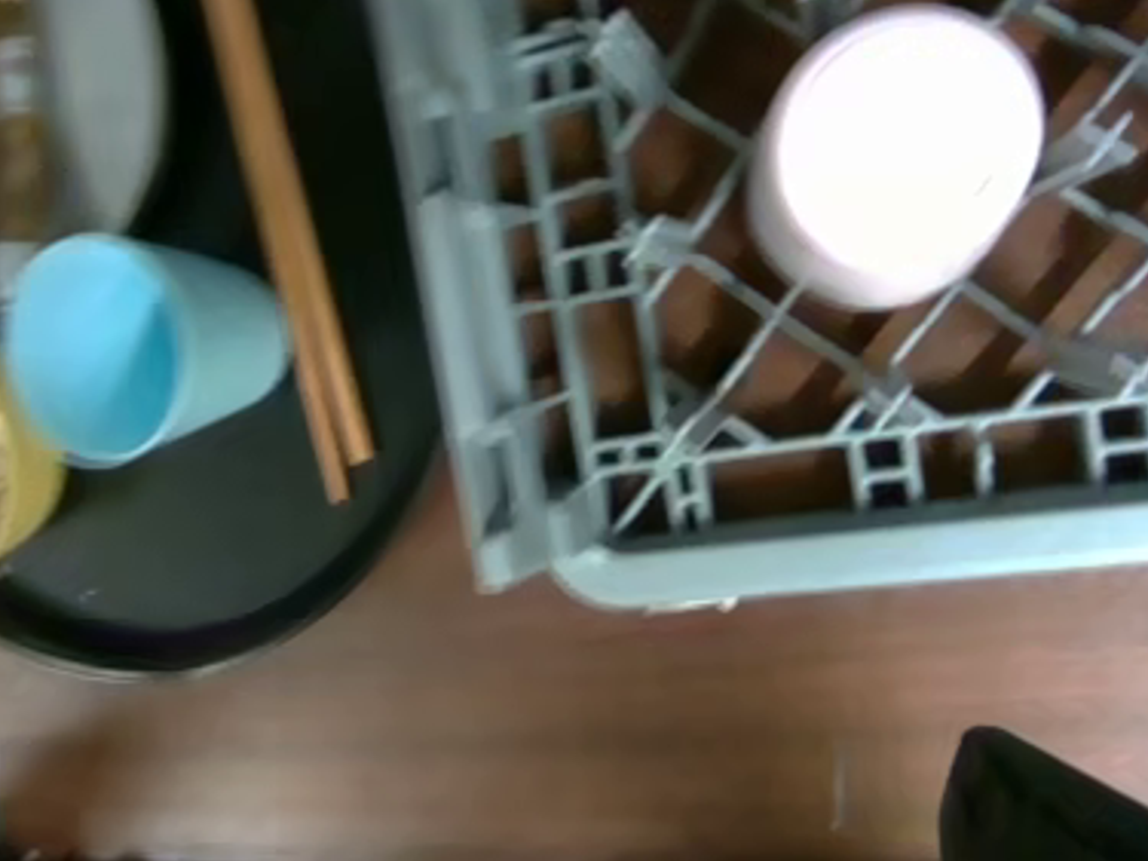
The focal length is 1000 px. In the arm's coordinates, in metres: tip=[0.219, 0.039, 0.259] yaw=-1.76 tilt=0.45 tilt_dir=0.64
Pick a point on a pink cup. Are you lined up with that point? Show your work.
Pink cup: at (901, 145)
Going straight down, the gripper lands at: (724, 424)
Gap right in the picture ≈ 0.045 m
Gap up in the picture ≈ 0.078 m
Picture right, in the arm's axes = (cos(yaw), sin(yaw)) = (cos(-1.76), sin(-1.76)) = (-0.188, -0.982)
Picture up, in the arm's axes = (-sin(yaw), cos(yaw)) = (0.982, -0.188)
Move = gap right × picture right + gap up × picture up = 0.045 × (-0.188, -0.982) + 0.078 × (0.982, -0.188) = (0.068, -0.059) m
New position = tip + move = (0.219, 0.039) + (0.068, -0.059) = (0.287, -0.020) m
Distance to move = √(0.068² + (-0.059)²) = 0.090 m
Lined up (within 0.02 m)? 0.090 ≥ 0.02, so no
